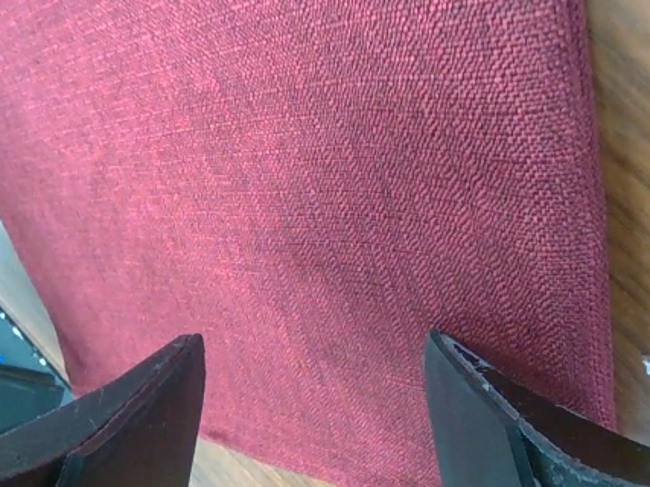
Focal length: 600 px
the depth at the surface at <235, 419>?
22.7 cm
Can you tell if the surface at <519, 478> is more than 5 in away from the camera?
no
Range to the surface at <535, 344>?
12.8 cm
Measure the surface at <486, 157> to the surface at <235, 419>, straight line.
15.3 cm
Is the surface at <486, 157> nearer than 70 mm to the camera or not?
no
